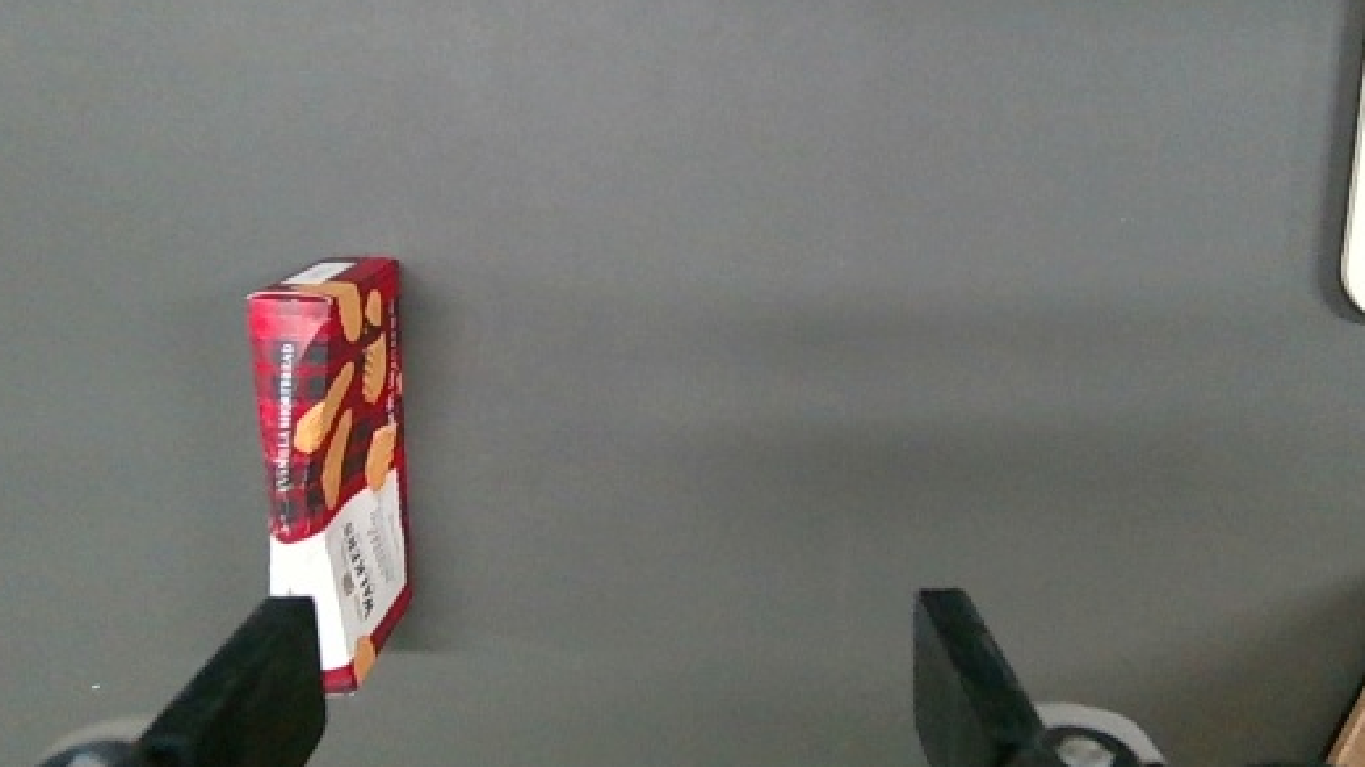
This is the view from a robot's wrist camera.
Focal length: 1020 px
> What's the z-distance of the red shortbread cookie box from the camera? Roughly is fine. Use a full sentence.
The red shortbread cookie box has a depth from the camera of 0.45 meters.
